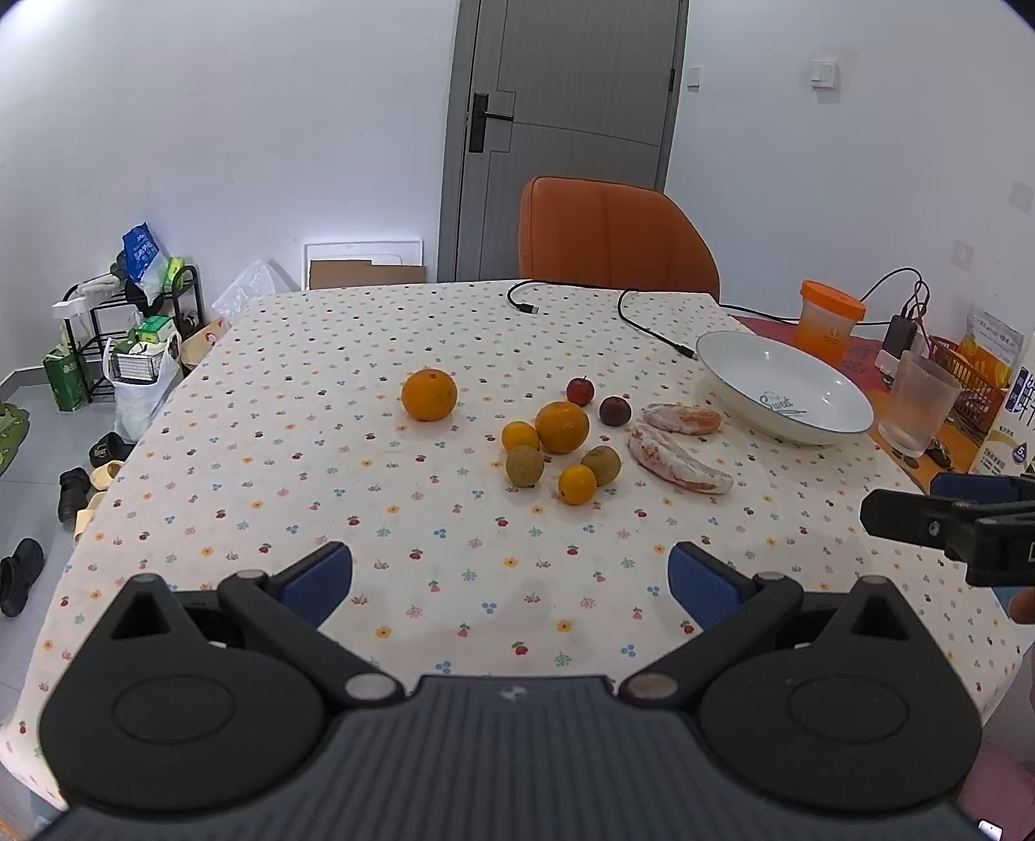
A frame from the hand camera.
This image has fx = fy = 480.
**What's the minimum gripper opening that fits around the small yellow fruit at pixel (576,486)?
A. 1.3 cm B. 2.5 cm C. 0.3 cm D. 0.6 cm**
B. 2.5 cm

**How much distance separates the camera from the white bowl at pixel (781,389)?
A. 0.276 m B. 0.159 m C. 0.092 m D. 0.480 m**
D. 0.480 m

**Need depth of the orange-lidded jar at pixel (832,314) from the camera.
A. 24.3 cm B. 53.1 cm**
B. 53.1 cm

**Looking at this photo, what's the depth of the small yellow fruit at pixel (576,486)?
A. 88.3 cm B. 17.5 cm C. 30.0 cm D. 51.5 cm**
C. 30.0 cm

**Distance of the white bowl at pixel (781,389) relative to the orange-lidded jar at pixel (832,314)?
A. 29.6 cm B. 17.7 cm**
B. 17.7 cm

